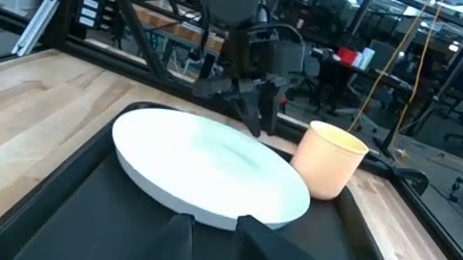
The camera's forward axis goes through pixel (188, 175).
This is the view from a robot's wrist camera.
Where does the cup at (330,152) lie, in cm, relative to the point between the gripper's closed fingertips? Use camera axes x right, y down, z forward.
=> (18.2, -4.8, 38.6)
